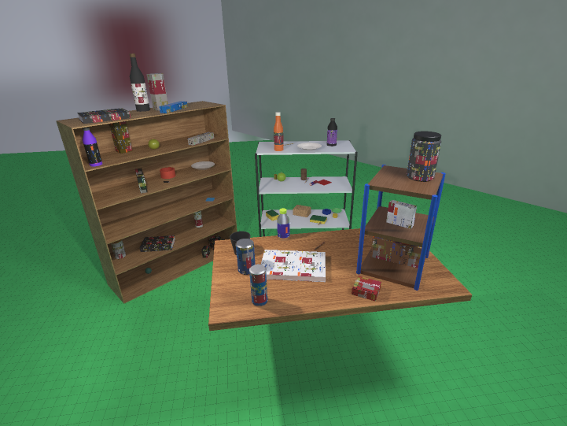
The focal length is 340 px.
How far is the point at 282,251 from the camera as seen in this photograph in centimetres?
136.4

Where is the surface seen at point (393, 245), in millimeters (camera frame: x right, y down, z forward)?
(409, 120, 1266)

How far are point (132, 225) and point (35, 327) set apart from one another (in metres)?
0.76

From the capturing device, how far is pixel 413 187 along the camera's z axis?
1.09 m

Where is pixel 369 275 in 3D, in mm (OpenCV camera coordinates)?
(313, 227, 1243)

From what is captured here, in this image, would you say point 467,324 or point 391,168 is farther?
point 467,324

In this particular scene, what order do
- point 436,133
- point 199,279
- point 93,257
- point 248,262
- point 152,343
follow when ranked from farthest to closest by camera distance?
point 93,257 → point 199,279 → point 152,343 → point 248,262 → point 436,133

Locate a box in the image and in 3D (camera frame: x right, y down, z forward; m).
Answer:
(401, 214), at (0.408, 0.006, 1.184)

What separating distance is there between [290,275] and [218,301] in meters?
0.27

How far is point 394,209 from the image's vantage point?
119.3 cm

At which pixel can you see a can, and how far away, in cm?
(258, 285), 106.7 cm

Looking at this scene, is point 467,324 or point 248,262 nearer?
point 248,262

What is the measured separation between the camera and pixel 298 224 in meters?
2.41

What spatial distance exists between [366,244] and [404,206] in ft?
1.06

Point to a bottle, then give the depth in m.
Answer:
[283, 225], 1.447 m

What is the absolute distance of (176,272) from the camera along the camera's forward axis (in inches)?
93.42

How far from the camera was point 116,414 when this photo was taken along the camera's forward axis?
1452 millimetres

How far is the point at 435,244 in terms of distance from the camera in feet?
8.68

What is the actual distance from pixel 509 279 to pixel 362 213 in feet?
5.56

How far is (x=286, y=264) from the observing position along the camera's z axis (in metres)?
1.28
